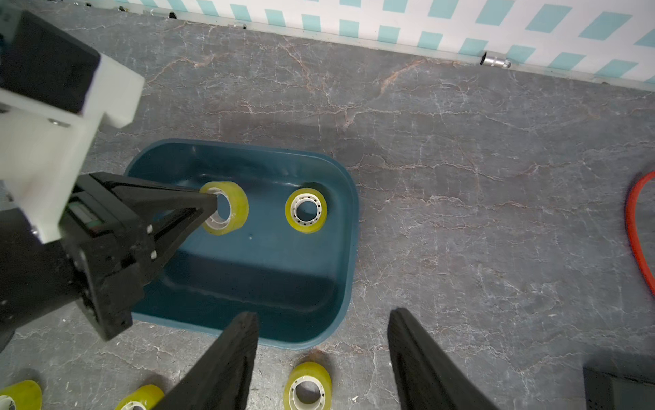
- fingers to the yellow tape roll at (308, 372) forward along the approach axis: 7.3 centimetres
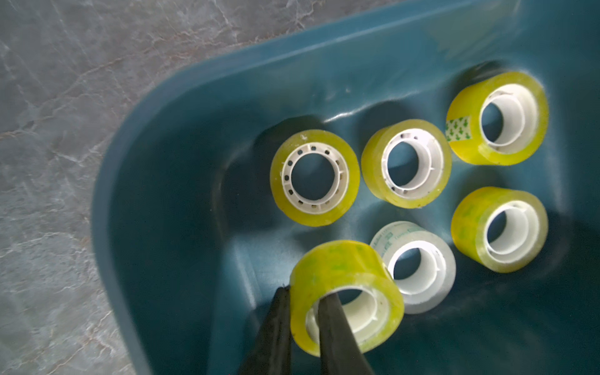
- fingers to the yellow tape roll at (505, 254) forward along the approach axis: 3.6 centimetres
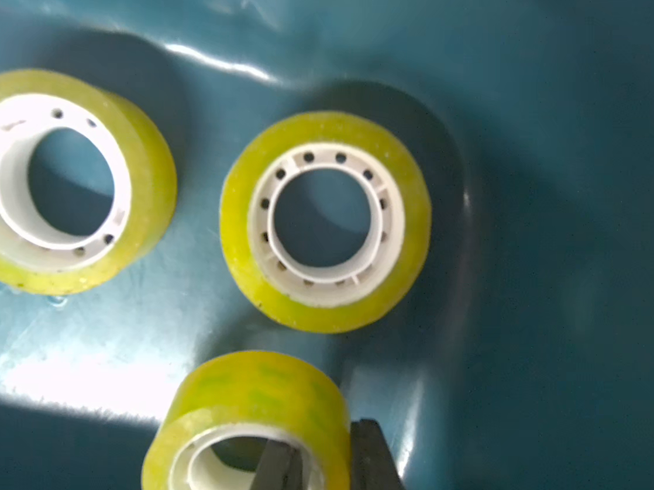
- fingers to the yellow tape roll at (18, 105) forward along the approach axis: 2.5 centimetres
